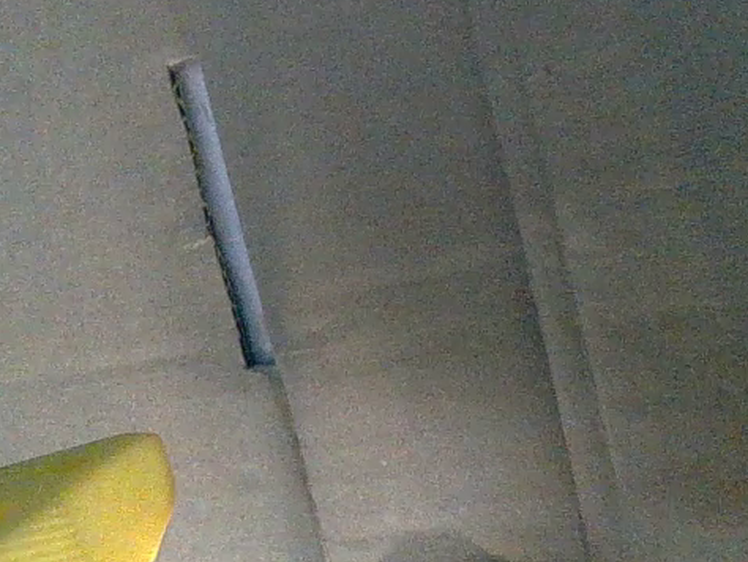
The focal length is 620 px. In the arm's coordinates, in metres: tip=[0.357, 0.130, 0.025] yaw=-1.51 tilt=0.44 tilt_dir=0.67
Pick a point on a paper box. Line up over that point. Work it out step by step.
Paper box: pixel (590, 166)
Going straight down, the gripper lands at: (492, 435)
Offset right in the image ~ 0.016 m
Offset up in the image ~ 0.045 m
Image right, in the arm's axes = (cos(yaw), sin(yaw)) = (cos(-1.51), sin(-1.51)) = (0.061, -0.998)
Image up, in the arm's axes = (-sin(yaw), cos(yaw)) = (0.998, 0.061)
Move = offset right * image right + offset up * image up = 0.016 * (0.061, -0.998) + 0.045 * (0.998, 0.061) = (0.046, -0.013) m
Goal = tip + move = (0.357, 0.130) + (0.046, -0.013) = (0.403, 0.117) m
Length of the move = sqrt(0.046**2 + (-0.013)**2) = 0.048 m
Already lined up (within 0.02 m)? 0.048 >= 0.02, so no
